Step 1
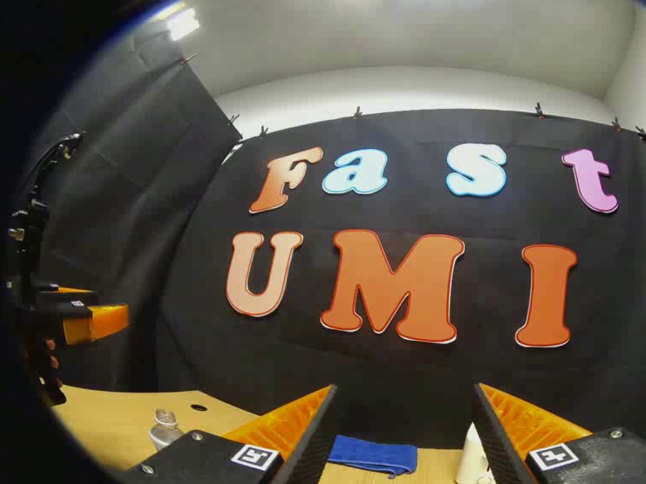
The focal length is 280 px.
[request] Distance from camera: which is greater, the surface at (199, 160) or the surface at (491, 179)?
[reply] the surface at (199, 160)
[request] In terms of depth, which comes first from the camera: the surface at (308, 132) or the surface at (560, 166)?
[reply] the surface at (560, 166)
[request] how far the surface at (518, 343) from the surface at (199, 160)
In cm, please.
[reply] roughly 136.8 cm
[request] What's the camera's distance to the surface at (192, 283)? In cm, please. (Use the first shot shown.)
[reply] roughly 94.2 cm
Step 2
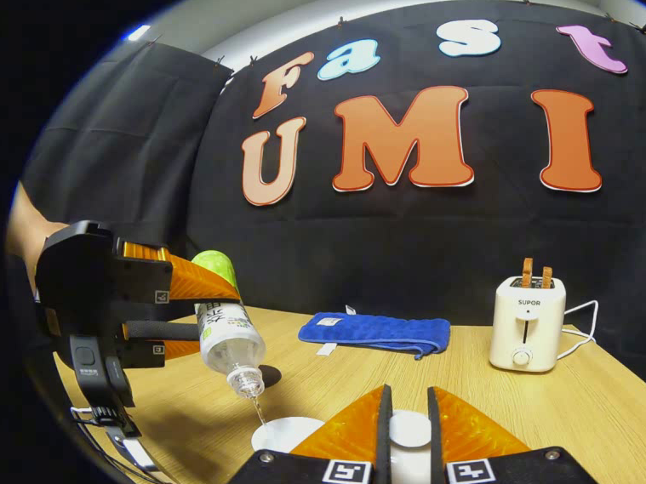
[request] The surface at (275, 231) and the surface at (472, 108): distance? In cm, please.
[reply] roughly 64.9 cm
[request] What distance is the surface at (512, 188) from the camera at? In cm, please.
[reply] roughly 48.8 cm
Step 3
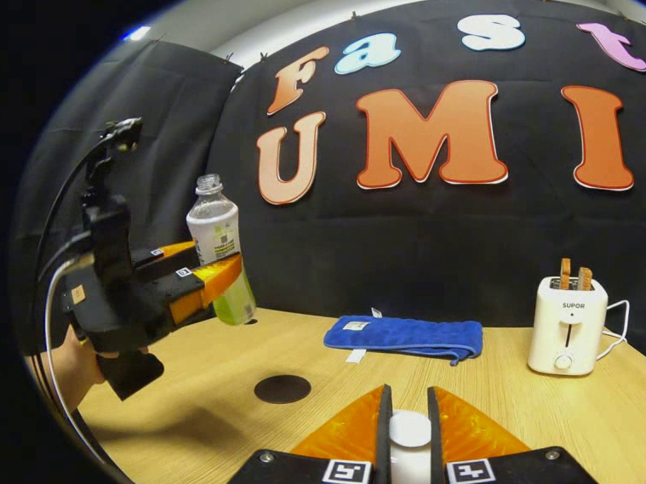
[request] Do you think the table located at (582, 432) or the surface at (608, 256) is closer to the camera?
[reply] the table located at (582, 432)
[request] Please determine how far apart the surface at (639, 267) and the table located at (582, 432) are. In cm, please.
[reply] roughly 46.5 cm
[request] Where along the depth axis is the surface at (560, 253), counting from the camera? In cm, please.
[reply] roughly 42.7 cm
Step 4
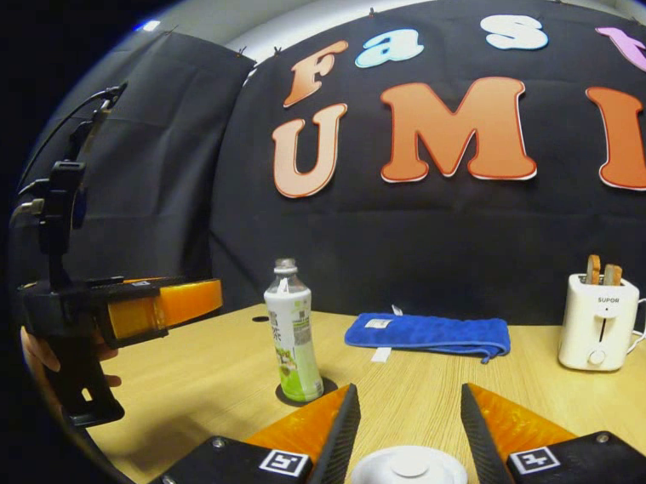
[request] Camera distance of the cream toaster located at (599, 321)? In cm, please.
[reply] roughly 23.8 cm
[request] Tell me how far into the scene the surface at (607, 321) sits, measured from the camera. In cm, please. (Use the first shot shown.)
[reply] roughly 36.2 cm
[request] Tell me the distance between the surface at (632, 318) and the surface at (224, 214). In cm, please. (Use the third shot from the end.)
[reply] roughly 127.3 cm
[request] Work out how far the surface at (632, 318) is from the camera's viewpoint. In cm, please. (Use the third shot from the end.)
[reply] roughly 31.7 cm
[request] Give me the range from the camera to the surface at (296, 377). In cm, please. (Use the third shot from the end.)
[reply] roughly 42.7 cm
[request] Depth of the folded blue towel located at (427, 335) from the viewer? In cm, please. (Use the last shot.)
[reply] roughly 48.2 cm
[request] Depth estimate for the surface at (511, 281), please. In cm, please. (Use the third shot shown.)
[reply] roughly 50.0 cm
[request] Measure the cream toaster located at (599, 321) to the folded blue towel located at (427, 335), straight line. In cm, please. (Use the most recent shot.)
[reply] roughly 32.3 cm
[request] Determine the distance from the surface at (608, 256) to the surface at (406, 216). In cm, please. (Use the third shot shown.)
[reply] roughly 48.0 cm
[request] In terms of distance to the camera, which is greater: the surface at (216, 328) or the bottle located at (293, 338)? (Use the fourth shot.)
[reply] the surface at (216, 328)
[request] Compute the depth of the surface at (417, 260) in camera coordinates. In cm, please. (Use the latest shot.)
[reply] roughly 63.2 cm
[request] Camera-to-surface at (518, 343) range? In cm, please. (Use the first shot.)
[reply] roughly 45.4 cm
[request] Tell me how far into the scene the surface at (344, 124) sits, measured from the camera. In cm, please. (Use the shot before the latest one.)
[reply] roughly 69.9 cm
